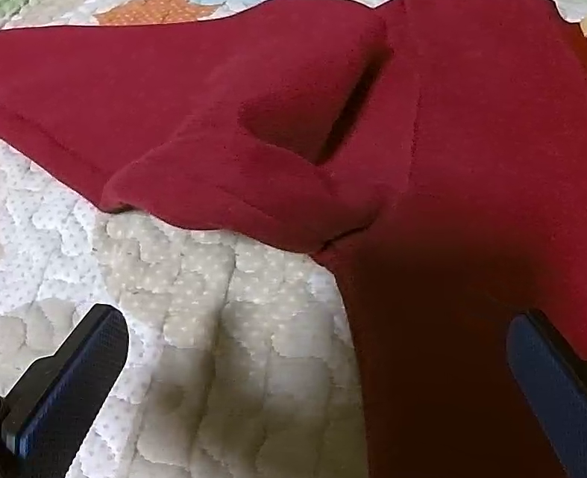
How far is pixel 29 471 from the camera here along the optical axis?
0.207ft

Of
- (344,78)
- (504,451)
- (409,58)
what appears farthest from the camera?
(409,58)

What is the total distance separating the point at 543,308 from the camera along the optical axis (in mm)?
153

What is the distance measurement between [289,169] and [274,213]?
1.7 centimetres

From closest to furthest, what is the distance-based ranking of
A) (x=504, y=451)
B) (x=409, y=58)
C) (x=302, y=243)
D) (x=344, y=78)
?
1. (x=504, y=451)
2. (x=302, y=243)
3. (x=344, y=78)
4. (x=409, y=58)

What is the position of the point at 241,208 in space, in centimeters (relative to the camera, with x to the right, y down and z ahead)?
(-1.7, -1.0, 14.8)

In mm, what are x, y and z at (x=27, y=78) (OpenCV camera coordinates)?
(-165, -93, 236)

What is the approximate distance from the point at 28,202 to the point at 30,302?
5.7 centimetres

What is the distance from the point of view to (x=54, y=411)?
2.95 inches

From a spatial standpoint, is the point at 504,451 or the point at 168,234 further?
the point at 168,234

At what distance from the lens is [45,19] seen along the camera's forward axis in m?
0.31

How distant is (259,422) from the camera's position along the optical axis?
157 mm

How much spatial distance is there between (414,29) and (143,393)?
0.22 meters

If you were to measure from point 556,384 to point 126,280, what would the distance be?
0.16 metres

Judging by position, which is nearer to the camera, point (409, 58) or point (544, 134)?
point (544, 134)

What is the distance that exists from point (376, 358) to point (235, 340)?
0.06 metres

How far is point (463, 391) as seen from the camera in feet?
0.46

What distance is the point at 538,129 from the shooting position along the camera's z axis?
18.8 centimetres

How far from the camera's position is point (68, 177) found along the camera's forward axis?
0.21 metres

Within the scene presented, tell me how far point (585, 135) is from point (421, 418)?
0.15m

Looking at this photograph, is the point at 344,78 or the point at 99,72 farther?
the point at 99,72

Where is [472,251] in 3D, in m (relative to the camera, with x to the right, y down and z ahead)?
(0.067, 0.006, 0.163)

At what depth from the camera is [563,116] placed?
0.19 meters
